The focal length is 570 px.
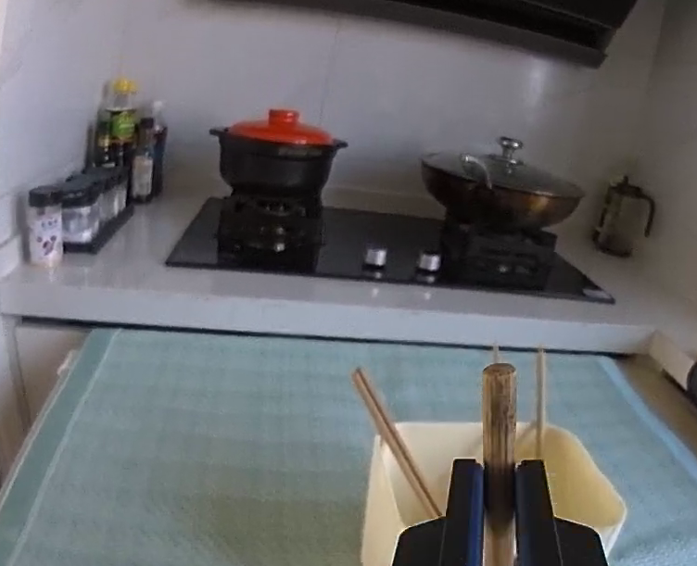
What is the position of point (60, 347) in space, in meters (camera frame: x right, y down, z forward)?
(-0.435, 0.083, 0.774)

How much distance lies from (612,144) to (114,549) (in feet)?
4.48

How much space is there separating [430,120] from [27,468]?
1.08m

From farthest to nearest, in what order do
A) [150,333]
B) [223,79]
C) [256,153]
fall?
1. [223,79]
2. [256,153]
3. [150,333]

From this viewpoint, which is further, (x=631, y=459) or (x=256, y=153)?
(x=256, y=153)

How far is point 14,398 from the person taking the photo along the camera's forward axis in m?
0.78

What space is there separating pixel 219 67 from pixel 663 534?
119.2 cm

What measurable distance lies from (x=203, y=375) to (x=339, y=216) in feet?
1.98

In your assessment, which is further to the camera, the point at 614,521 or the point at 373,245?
the point at 373,245

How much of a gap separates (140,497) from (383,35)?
106.2cm

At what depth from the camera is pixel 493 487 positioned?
11.6 centimetres

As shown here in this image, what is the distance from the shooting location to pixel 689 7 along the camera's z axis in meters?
1.08

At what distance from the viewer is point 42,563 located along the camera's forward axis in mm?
382

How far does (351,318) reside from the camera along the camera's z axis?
789 millimetres

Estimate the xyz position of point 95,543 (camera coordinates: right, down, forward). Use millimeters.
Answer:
(-227, 207, 417)

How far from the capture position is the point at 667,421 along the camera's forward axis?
0.68m

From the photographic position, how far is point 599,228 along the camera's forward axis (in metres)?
1.31

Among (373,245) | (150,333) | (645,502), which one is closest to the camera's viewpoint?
(645,502)

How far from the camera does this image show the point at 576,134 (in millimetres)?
1303

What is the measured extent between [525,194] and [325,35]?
1.951ft

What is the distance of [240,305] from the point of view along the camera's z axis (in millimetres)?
768

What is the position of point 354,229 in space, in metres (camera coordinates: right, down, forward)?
(0.010, -0.105, 1.131)

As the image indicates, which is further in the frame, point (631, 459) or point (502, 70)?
point (502, 70)
